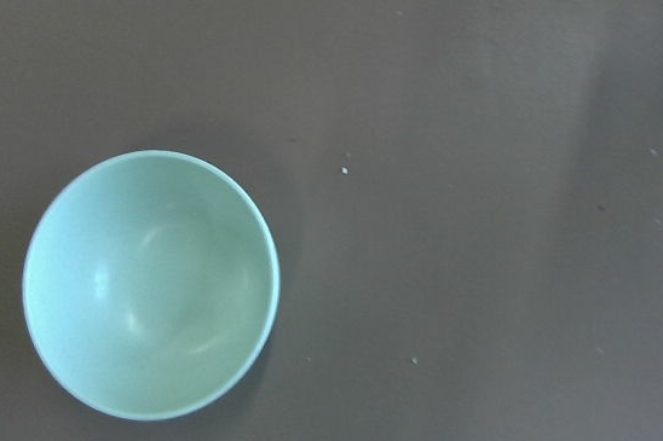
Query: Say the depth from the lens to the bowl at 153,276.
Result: 33.4 cm.
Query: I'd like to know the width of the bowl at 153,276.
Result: 13.2 cm.
